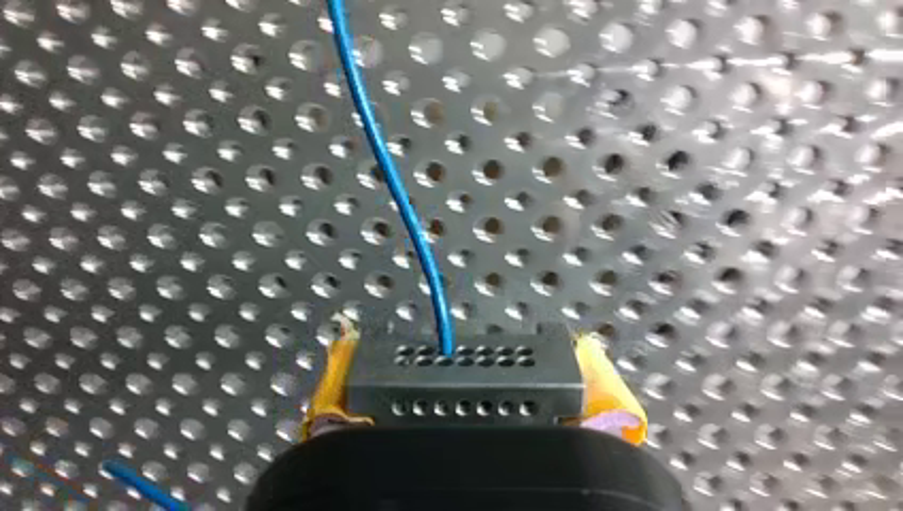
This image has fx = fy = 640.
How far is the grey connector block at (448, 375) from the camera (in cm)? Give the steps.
Physical span: about 4.3 cm
Edges: (349, 376), (579, 374)
Span in pixels = sqrt((579 - 349)^2 + (376 - 374)^2) = 230 px
Depth = focal length * physical span / span in pixels = 640 * 4.3 / 230 = 12.0 cm
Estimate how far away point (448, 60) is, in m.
0.21
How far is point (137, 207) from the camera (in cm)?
23.5
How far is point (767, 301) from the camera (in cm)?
21.9
